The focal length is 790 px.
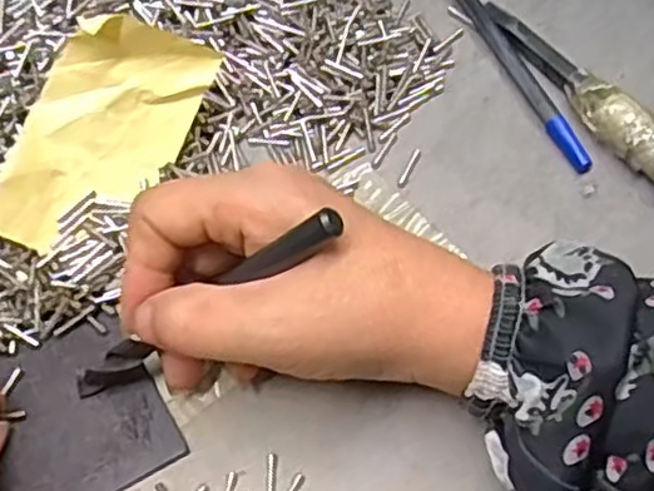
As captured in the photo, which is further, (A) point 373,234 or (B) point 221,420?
(B) point 221,420

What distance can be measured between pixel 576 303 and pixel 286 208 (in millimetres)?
89

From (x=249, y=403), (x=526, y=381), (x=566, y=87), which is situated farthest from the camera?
(x=566, y=87)

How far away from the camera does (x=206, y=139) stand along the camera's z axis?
0.324 meters

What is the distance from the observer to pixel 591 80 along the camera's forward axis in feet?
1.003

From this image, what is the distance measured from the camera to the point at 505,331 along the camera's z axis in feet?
0.739

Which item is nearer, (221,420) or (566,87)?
(221,420)

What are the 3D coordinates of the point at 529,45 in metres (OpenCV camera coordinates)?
(0.085, -0.084, 0.322)

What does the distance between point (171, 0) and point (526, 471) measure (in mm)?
234

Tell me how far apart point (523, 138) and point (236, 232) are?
0.438ft

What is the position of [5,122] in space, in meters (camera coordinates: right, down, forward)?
(-0.122, -0.047, 0.314)

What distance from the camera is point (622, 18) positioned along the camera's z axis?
0.329 m

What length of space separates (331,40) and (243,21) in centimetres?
3.8

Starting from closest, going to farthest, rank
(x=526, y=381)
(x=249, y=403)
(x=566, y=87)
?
(x=526, y=381) → (x=249, y=403) → (x=566, y=87)

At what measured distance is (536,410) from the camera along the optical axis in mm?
218

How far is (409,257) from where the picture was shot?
235 millimetres

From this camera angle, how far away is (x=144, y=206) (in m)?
0.248

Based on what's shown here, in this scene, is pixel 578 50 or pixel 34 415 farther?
pixel 578 50

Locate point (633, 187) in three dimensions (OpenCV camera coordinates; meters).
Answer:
(0.119, -0.023, 0.297)

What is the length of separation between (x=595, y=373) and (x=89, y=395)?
17.5 cm

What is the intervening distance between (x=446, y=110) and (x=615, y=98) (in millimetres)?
68

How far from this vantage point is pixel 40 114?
0.990 ft

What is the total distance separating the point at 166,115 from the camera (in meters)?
0.312
